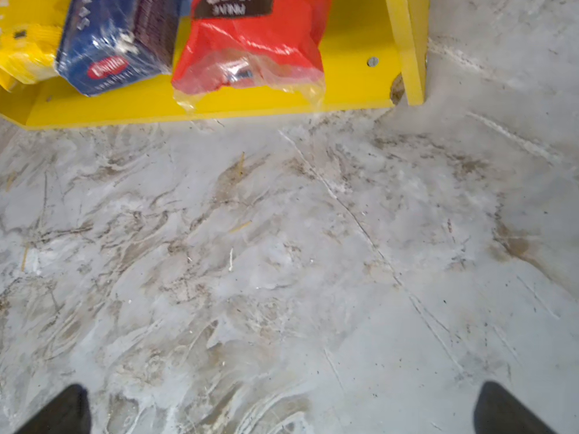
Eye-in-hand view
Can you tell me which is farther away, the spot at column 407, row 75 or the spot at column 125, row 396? spot at column 125, row 396
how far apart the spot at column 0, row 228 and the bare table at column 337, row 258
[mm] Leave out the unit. 430
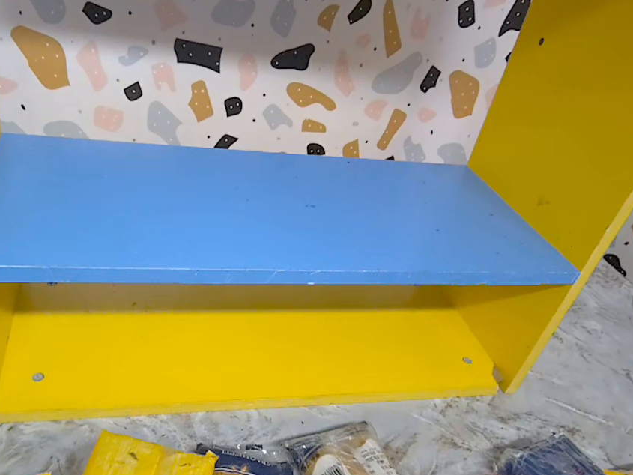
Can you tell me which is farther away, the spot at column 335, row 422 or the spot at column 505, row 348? spot at column 505, row 348
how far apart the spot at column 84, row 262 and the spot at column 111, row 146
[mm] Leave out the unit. 180
